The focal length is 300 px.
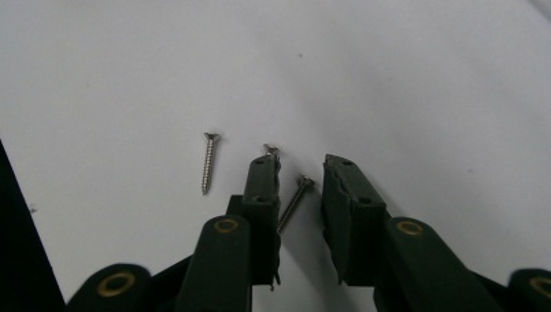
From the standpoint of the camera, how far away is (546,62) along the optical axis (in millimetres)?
114

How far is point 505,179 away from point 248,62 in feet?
0.349

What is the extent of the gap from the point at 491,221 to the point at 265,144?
0.275 ft

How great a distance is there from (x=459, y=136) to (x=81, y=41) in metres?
0.169

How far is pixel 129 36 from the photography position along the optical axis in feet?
0.446

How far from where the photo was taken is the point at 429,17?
0.406ft

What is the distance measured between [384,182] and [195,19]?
0.354ft

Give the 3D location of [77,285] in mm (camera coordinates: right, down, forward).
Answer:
(-74, 48, 109)

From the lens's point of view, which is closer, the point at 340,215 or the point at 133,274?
the point at 133,274

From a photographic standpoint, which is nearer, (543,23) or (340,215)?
(340,215)

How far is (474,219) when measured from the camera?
4.06 inches

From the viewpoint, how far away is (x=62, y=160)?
12.4cm

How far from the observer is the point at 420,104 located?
11.5cm

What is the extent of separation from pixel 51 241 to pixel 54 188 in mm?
22

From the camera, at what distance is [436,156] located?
110mm

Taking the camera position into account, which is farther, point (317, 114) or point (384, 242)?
point (317, 114)

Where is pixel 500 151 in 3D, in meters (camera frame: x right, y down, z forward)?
(0.081, -0.002, 0.108)

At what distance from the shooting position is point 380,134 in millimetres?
114

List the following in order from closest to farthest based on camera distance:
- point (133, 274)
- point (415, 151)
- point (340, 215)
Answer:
point (133, 274) → point (340, 215) → point (415, 151)

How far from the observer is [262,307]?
0.103m

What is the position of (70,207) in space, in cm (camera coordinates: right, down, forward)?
(-8.3, 2.1, 11.9)

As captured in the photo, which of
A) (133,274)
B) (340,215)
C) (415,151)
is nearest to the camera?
(133,274)

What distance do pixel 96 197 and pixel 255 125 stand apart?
0.232ft
